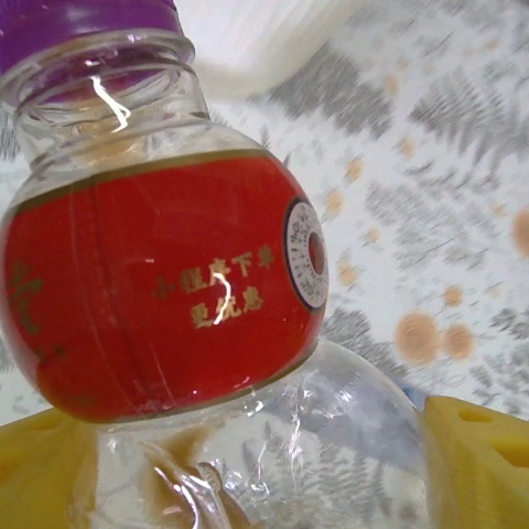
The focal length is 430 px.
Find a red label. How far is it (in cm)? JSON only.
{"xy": [152, 292], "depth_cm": 6.5}
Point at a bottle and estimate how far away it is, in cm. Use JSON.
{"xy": [160, 265], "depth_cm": 6.5}
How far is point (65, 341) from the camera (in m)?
0.07
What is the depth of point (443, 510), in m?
0.08
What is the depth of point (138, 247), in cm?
6.5
